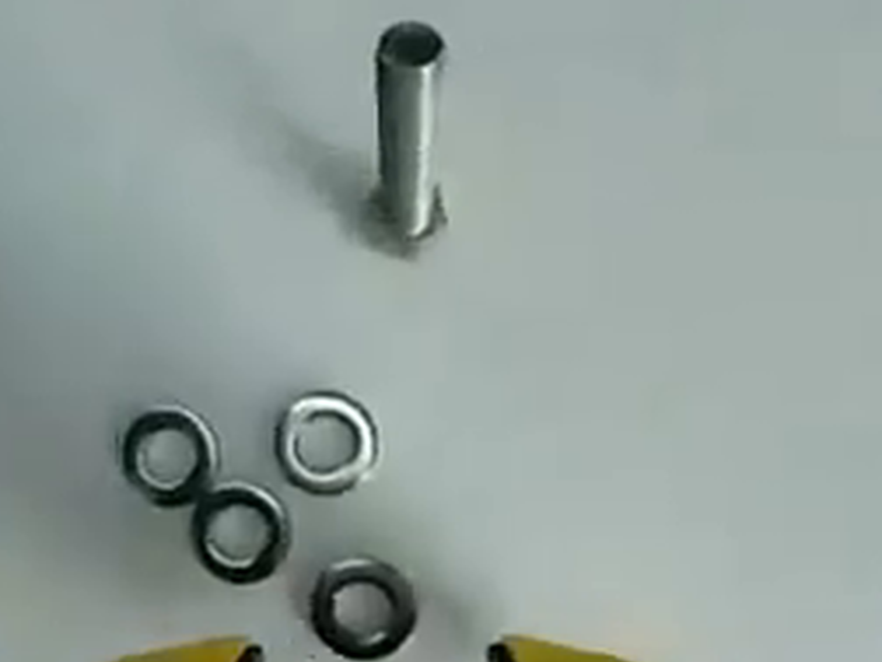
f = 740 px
the small metal washer at pixel (313, 408) measured width:
0.7 inches
estimated depth of the small metal washer at pixel (313, 408):
5.4 inches
